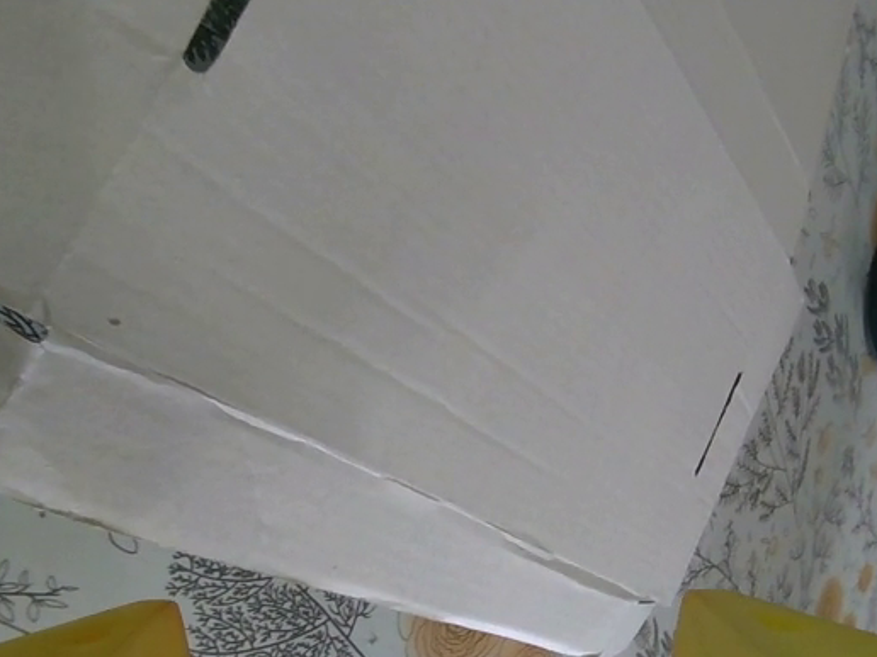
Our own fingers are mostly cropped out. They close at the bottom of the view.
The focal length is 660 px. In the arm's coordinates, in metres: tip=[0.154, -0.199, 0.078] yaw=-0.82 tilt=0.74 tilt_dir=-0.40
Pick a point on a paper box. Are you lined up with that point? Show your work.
Paper box: pixel (415, 292)
Where the gripper would land if it went straight down: (271, 530)
Offset right in the picture: about 0.033 m
Offset up in the picture: about 0.046 m
Picture right, in the arm's axes = (cos(yaw), sin(yaw)) = (cos(-0.82), sin(-0.82)) = (0.682, -0.731)
Picture up, in the arm's axes = (-sin(yaw), cos(yaw)) = (0.731, 0.682)
Move = offset right * picture right + offset up * picture up = 0.033 * (0.682, -0.731) + 0.046 * (0.731, 0.682) = (0.056, 0.007) m
Goal = tip + move = (0.154, -0.199) + (0.056, 0.007) = (0.210, -0.192) m
Distance to move = sqrt(0.056^2 + 0.007^2) = 0.056 m
Lined up (within 0.02 m)? 0.056 >= 0.02, so no
